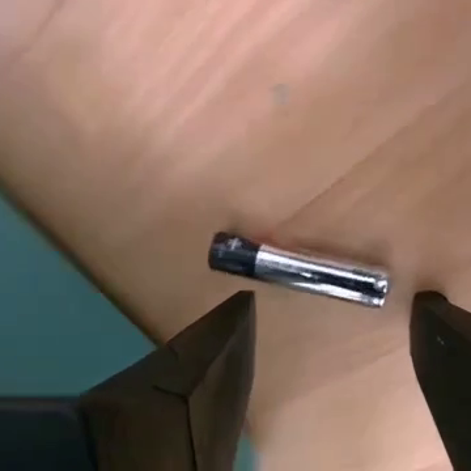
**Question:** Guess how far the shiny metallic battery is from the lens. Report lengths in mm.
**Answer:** 101 mm

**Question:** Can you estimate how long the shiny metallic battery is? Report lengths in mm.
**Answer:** 44 mm

